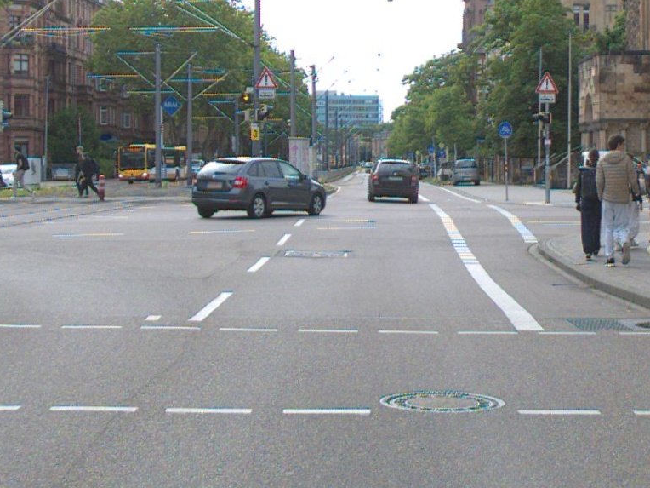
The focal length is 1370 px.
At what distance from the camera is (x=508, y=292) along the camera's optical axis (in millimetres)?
16242

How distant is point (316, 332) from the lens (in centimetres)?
1201

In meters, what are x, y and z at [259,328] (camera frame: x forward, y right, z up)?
(12.23, -0.56, -0.70)

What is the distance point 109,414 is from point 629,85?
65.9 metres

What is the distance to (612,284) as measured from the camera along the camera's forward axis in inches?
669

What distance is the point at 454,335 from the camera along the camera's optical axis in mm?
11878

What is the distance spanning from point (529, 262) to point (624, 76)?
51.9 m

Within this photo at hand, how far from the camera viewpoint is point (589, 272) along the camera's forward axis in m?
19.0

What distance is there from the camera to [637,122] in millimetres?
71475

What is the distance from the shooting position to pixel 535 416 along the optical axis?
26.2ft

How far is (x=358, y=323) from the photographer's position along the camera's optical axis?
12.8 m

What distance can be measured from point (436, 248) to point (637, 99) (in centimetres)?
4976

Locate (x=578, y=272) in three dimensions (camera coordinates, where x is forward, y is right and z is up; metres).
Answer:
(19.57, 3.62, -0.38)

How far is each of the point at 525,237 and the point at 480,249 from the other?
3509mm

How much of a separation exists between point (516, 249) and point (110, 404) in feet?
54.3

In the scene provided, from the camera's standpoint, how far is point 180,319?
1303cm

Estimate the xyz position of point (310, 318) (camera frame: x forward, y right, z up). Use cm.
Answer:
(1315, -13, -67)
